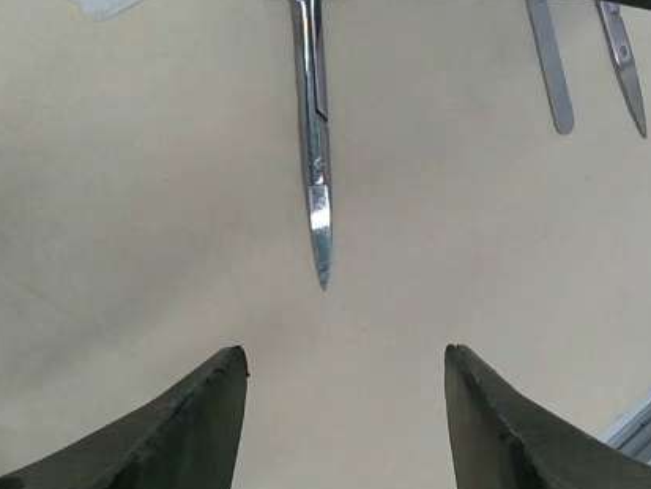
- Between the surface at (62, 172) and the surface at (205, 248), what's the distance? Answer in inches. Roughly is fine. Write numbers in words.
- two inches
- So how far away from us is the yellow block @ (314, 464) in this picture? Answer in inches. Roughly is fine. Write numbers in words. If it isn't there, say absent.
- absent
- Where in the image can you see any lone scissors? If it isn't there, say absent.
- (311, 106)
